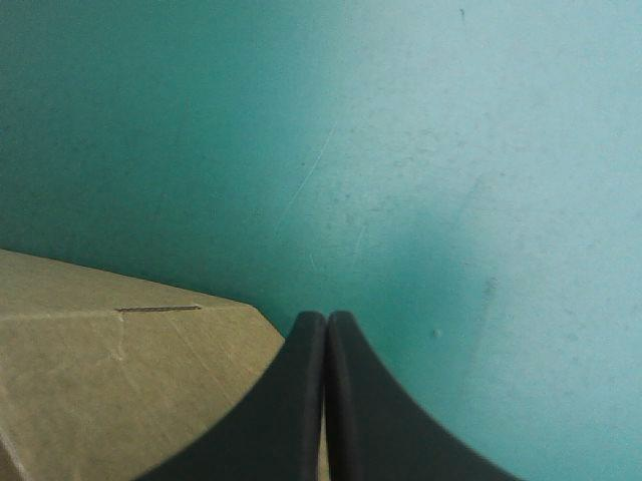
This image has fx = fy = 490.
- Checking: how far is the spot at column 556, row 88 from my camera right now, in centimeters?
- 25.8 centimeters.
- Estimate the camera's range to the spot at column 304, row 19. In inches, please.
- 11.2 inches.
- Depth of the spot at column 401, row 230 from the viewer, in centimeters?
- 27.2 centimeters.
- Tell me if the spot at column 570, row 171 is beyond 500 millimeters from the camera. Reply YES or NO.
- NO.
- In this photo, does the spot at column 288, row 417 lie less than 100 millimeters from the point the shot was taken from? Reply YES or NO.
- YES.
